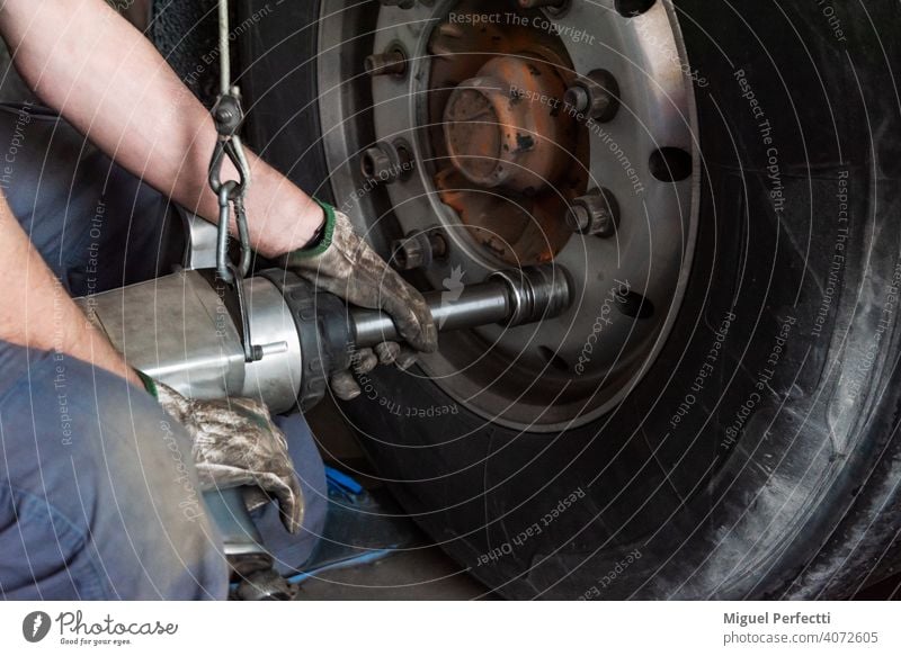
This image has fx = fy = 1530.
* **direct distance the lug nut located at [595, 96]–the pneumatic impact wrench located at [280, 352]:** 0.3 m
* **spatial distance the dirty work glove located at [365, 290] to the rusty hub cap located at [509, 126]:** 0.2 m
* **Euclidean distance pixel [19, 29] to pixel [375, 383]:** 0.5 m
